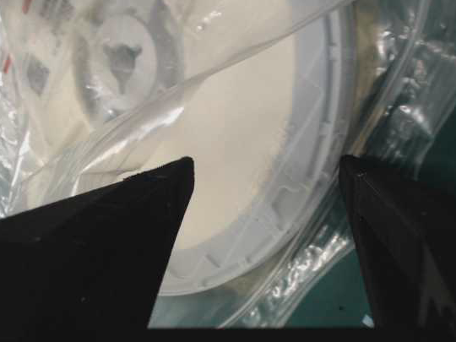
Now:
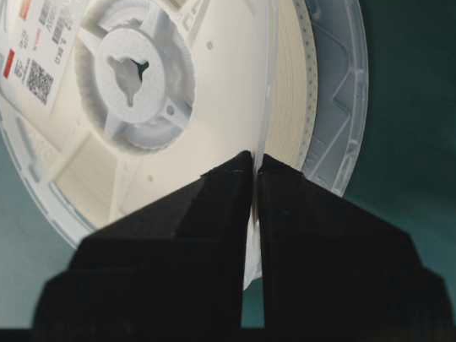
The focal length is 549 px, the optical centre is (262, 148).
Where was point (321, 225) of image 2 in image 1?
on the gripper
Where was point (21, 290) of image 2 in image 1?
out of view
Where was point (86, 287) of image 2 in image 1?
on the gripper
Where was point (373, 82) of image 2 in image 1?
out of view
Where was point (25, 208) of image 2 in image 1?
out of view
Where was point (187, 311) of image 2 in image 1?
on the gripper
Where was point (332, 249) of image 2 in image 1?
on the gripper
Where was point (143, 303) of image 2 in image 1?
on the gripper
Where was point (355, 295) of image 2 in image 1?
on the gripper
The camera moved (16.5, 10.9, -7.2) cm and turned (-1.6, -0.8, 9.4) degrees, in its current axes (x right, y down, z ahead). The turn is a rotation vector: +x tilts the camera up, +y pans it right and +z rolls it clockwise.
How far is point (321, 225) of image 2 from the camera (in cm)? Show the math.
In image 1: it moves with the camera, so can't triangulate
Depth by eye ≈ 9.2 cm
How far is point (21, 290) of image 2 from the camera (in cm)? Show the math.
In image 1: out of view, so can't triangulate
Depth by eye ≈ 28.9 cm
